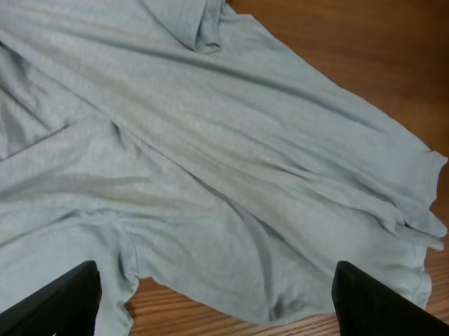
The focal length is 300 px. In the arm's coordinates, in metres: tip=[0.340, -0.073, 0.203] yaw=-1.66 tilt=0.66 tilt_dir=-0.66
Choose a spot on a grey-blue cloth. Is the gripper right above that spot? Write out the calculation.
Grey-blue cloth: at (157, 152)
Where the gripper would land: (130, 220)
Gap right in the picture ≈ 0.023 m
Gap up in the picture ≈ 0.068 m
Picture right, in the arm's axes = (cos(yaw), sin(yaw)) = (cos(-1.66), sin(-1.66)) = (-0.089, -0.996)
Picture up, in the arm's axes = (-sin(yaw), cos(yaw)) = (0.996, -0.089)
Move = gap right × picture right + gap up × picture up = 0.023 × (-0.089, -0.996) + 0.068 × (0.996, -0.089) = (0.066, -0.029) m
Target = tip + move = (0.340, -0.073) + (0.066, -0.029) = (0.406, -0.102) m
Length of the move = √(0.066² + (-0.029)²) = 0.072 m
Lined up (within 0.02 m)? 0.072 ≥ 0.02, so no
